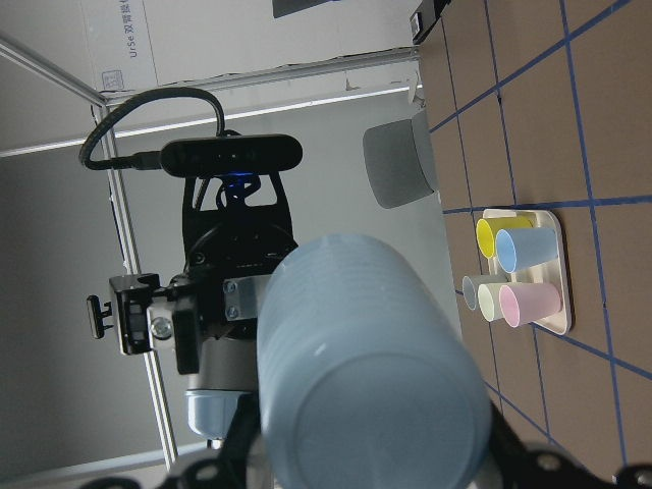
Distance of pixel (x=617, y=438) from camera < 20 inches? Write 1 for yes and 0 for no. 0
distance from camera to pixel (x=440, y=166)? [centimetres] Somewhere near 135.8 centimetres.
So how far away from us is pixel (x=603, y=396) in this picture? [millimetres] I'd say 753 millimetres.
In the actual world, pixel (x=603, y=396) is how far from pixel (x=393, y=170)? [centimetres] The distance is about 148.3 centimetres.
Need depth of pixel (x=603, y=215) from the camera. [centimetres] Pixel (x=603, y=215) sits about 67.7 centimetres away.
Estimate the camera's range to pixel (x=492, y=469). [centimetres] 12.4 centimetres from the camera.
